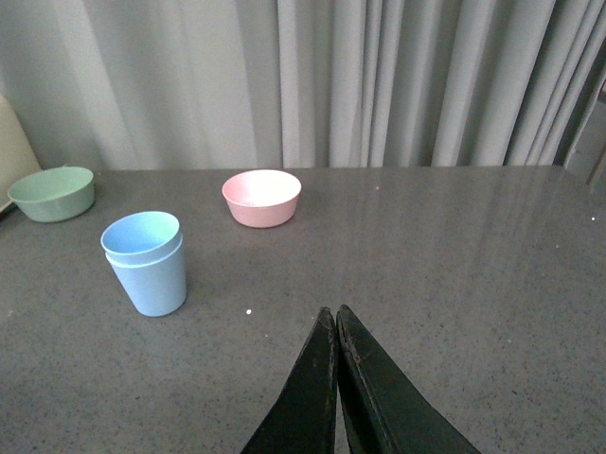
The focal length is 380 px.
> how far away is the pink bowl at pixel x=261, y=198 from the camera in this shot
about 62.9cm
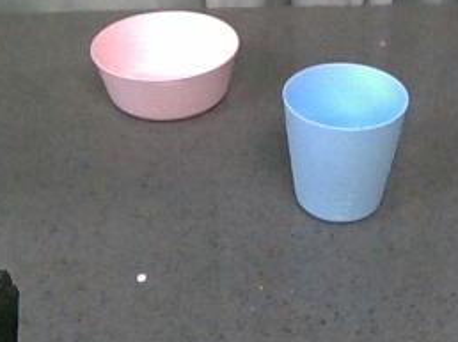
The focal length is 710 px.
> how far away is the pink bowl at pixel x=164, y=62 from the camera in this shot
about 62.9cm
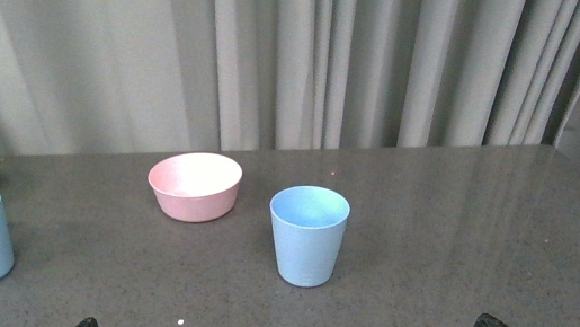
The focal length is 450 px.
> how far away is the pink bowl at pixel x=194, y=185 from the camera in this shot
about 63.0cm
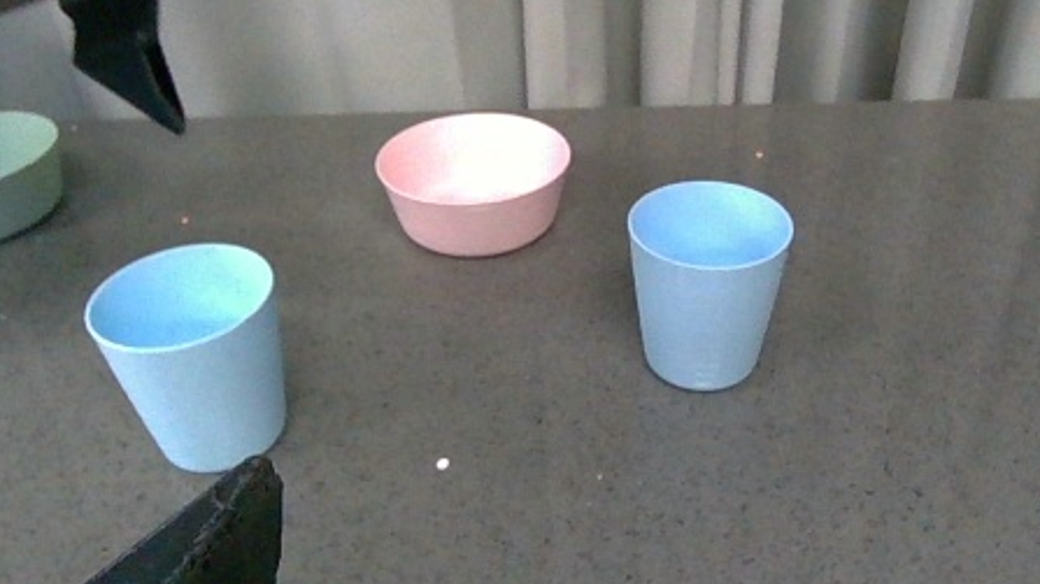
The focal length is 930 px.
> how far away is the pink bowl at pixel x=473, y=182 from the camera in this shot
about 62.9cm
